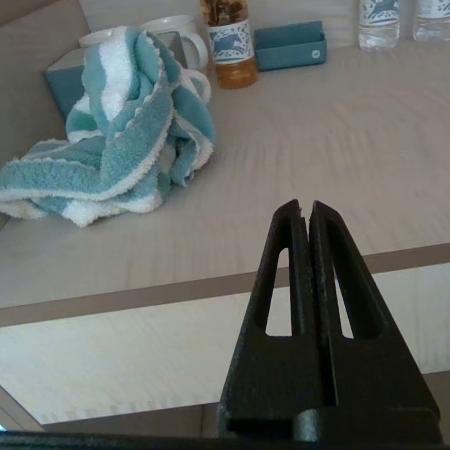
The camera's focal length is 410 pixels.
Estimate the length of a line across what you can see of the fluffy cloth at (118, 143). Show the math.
True size ≈ 17.5 cm
Endpoints: (65, 217), (178, 63)
Size in the image = √((178 - 65)² + (217 - 63)²) = 191 px
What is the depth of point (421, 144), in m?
0.417
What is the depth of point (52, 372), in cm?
34.8
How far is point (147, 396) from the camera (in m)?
0.380
